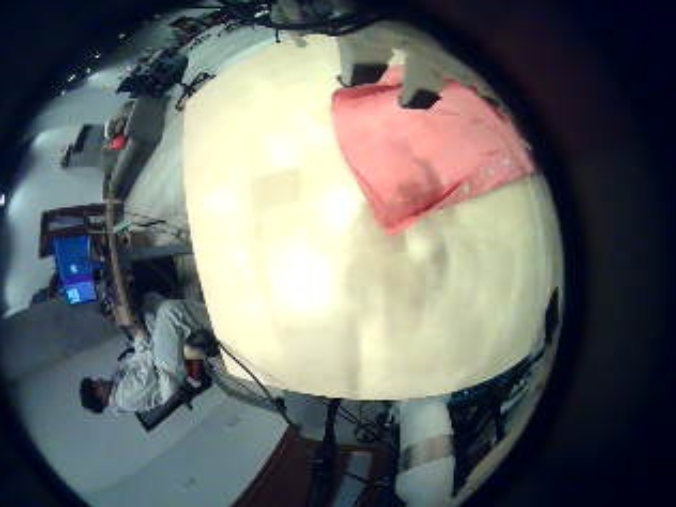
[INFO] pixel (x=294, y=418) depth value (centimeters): 41
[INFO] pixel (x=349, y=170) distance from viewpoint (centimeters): 20
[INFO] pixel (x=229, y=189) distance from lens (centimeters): 22
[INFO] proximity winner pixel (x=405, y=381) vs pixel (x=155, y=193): pixel (x=405, y=381)
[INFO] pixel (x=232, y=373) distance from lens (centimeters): 24
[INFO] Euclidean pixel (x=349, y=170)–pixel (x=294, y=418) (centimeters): 78
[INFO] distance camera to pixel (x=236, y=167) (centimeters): 21
